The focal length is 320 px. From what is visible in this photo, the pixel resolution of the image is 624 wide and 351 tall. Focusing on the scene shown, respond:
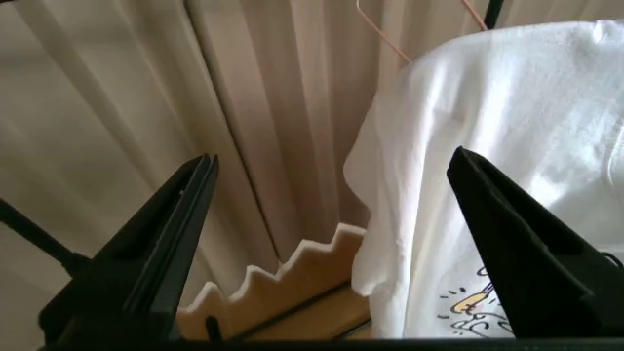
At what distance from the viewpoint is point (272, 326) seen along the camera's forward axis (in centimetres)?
119.0

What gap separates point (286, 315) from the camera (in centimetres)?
121.2

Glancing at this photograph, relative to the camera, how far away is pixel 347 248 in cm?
135.1

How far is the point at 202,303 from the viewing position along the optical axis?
1.253 meters

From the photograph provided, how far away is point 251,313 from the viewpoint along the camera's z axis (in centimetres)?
121.8

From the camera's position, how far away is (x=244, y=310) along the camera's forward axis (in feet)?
4.026

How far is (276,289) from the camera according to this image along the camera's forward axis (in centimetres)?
126.8
